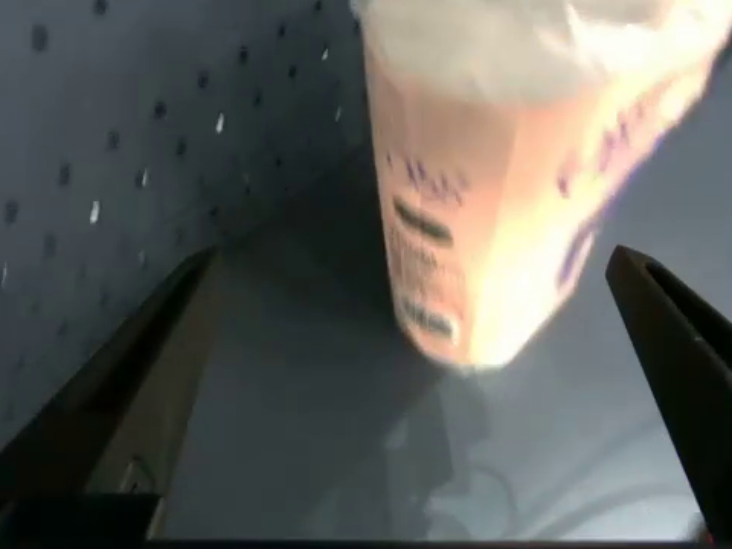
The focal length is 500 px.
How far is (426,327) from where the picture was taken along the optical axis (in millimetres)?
238

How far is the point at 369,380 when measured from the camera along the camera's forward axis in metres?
0.277

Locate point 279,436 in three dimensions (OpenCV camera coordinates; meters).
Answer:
(-0.045, 0.086, 0.268)

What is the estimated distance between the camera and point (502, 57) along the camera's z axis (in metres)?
0.113

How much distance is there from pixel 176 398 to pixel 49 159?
176 mm

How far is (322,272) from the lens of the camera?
1.028 feet

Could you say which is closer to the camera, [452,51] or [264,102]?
[452,51]

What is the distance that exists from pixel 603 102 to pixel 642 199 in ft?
0.760

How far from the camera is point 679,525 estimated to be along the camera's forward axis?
227 mm

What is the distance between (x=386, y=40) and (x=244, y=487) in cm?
22.4

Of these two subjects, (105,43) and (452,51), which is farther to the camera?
(105,43)

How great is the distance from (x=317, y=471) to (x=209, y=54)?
212mm

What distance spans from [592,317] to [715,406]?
0.673 ft

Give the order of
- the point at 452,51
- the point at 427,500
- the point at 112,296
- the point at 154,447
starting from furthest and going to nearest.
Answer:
the point at 112,296 > the point at 427,500 > the point at 452,51 > the point at 154,447

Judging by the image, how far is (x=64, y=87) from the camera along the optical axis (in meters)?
0.211

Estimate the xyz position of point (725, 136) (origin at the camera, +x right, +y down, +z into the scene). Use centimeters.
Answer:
(24.5, -9.4, 33.7)

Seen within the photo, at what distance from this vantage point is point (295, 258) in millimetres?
319

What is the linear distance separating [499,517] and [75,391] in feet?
0.694

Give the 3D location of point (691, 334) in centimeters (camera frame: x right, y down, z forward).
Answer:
(6.2, 1.1, 9.3)

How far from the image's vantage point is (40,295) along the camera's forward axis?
25.7 cm

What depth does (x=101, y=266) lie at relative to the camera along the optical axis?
0.893ft

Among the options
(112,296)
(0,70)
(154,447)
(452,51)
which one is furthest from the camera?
(112,296)

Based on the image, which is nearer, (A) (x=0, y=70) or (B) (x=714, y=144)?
(A) (x=0, y=70)
